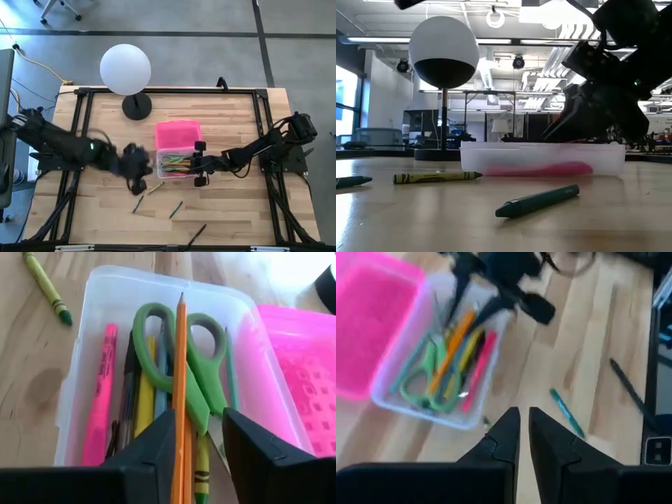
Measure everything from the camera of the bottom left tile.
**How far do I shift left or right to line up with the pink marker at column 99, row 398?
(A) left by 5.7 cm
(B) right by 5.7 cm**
A

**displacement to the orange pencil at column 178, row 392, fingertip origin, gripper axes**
left by 1.0 cm, then up by 0.4 cm, then forward by 1.9 cm

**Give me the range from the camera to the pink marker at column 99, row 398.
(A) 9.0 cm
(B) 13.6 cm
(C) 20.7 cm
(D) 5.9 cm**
B

